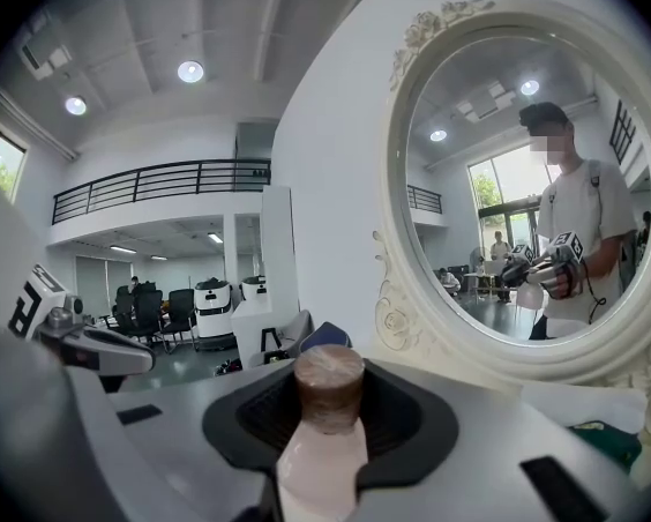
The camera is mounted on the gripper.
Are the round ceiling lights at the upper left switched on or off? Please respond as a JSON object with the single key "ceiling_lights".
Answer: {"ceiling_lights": "on"}
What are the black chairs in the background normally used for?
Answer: They are normally used for sitting on, for example while working at a desk.
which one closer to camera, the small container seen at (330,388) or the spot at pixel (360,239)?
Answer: The small container seen at (330,388).
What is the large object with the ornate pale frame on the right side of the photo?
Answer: It is an oval mirror.
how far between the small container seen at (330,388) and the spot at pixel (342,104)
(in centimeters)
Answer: 83.7cm.
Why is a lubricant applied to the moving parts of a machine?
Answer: A lubricant is applied to reduce friction and wear between the moving parts.
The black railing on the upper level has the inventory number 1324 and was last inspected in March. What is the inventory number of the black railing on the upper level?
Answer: The inventory number of the black railing is 1324.
